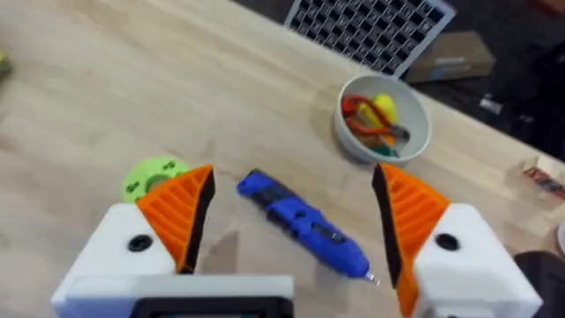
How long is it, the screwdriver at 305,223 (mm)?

Approximately 227 millimeters

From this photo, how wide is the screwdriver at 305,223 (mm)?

Approximately 50 millimeters

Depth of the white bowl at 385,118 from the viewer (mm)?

Approximately 496 millimeters

